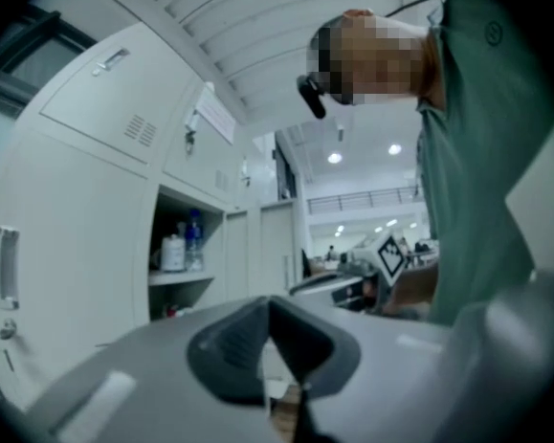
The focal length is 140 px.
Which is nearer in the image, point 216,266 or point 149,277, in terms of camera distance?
point 149,277

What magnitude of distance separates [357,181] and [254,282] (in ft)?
23.227

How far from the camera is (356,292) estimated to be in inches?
7.08

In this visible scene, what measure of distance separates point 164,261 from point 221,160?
0.386 m

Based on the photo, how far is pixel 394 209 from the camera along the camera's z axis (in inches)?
211.29

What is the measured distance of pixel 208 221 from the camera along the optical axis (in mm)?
514

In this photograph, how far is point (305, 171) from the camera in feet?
20.692

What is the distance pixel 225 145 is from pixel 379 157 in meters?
7.098

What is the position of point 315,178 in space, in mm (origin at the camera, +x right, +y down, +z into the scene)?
(1852, -2076, 6727)

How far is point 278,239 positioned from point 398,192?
7460mm

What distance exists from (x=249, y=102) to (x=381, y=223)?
6.529 metres

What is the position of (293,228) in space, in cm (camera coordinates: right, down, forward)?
(4.4, 1.8, 38.6)

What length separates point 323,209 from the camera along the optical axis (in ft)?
21.070

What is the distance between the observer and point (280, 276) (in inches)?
14.58

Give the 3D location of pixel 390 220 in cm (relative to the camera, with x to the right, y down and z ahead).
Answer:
(494.0, -6.5, 541.1)

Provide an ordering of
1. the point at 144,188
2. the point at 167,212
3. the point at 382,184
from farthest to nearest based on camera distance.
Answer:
the point at 382,184 → the point at 167,212 → the point at 144,188

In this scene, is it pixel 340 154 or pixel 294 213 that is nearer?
pixel 294 213

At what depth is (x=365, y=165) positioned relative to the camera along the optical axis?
19.416 feet

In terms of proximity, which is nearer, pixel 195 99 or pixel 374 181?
pixel 195 99

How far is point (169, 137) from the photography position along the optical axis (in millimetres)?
277

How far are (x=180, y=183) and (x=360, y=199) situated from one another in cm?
692.8

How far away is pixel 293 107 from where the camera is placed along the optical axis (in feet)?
4.296

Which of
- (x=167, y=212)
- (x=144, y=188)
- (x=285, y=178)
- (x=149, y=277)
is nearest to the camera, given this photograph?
(x=144, y=188)
